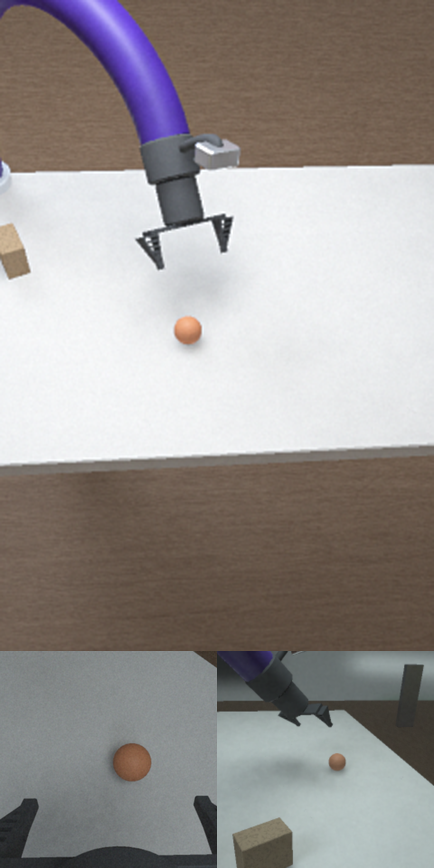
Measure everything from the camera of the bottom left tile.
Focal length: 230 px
Operator: In this wrist-cam shot, is the ball near (x=132, y=762) on the left or the right side of the fingers?
A: right B: left
Robot: A
Operator: How far ahead along the tool axis is the ball near (x=132, y=762) from the TCP?
A: 1.2 inches B: 3.0 inches C: 1.9 inches
Robot: B
